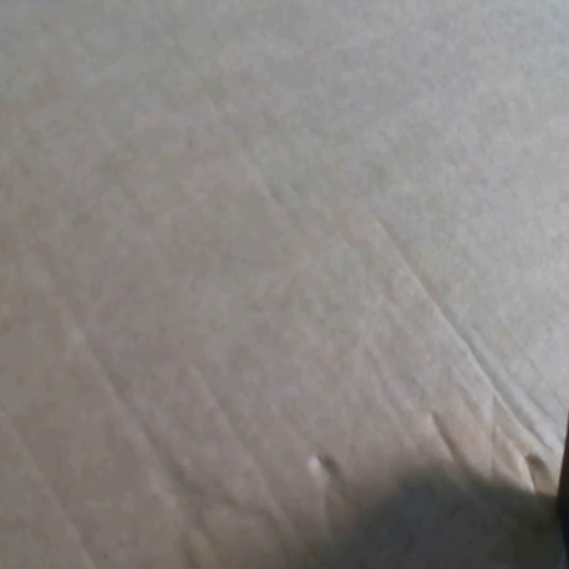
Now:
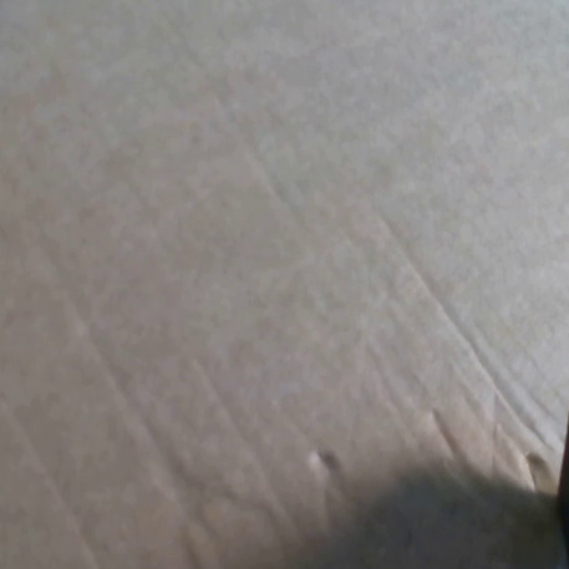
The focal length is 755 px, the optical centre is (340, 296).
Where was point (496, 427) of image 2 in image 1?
[495, 429]
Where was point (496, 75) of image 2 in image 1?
[489, 75]
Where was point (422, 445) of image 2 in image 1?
[422, 447]
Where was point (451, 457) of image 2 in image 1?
[450, 459]
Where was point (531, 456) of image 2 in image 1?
[530, 457]
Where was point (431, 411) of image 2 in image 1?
[430, 413]
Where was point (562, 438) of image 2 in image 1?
[561, 439]
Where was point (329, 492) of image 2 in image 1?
[329, 496]
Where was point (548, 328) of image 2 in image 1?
[545, 328]
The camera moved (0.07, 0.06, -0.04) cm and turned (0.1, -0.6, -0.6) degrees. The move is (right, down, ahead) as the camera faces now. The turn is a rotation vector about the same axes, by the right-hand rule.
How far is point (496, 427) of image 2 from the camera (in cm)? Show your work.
Same point in image 1: (495, 429)
Lens distortion: small
With the camera's turn undone = (495, 429) rotated by (-0.1, 0.6, 0.6) degrees = (502, 432)
Disparity in x = 502 - 496 = 6 px, too small to triangulate
Estimated depth ≈ 11.8 cm
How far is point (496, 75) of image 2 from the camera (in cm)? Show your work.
Same point in image 1: (489, 75)
Lens distortion: small
With the camera's turn undone = (489, 75) rotated by (-0.1, 0.6, 0.6) degrees = (499, 78)
Disparity in x = 499 - 496 = 3 px, too small to triangulate
Estimated depth ≈ 17.7 cm
